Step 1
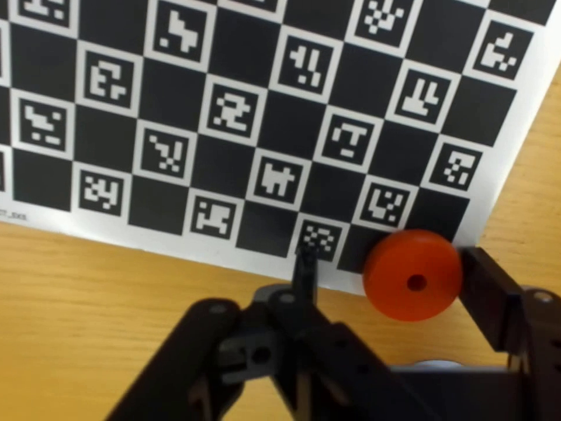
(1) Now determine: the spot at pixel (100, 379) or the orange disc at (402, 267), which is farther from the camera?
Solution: spot at pixel (100, 379)
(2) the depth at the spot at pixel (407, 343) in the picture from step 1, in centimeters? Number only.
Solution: 18.7
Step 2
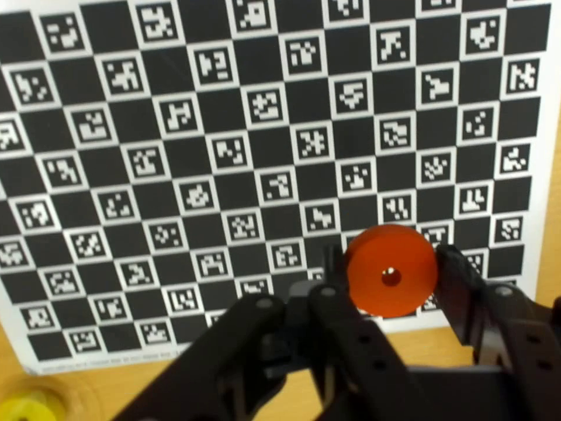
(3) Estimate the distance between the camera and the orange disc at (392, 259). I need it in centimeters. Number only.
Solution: 15.7
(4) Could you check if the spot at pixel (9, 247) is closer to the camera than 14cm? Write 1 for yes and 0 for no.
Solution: 0
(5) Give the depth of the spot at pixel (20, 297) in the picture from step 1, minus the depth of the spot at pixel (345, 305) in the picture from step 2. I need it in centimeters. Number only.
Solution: 6.5
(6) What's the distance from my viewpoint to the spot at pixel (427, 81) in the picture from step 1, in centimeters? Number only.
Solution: 13.8
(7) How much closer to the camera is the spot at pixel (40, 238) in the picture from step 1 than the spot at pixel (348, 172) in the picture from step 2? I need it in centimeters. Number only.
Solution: 3.8
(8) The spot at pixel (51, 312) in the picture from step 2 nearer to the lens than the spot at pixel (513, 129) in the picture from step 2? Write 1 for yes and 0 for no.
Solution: 0
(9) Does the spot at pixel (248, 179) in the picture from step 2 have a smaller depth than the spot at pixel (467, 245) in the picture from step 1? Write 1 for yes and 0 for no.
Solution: 0
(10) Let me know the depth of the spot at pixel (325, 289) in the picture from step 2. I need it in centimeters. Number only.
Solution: 12.6
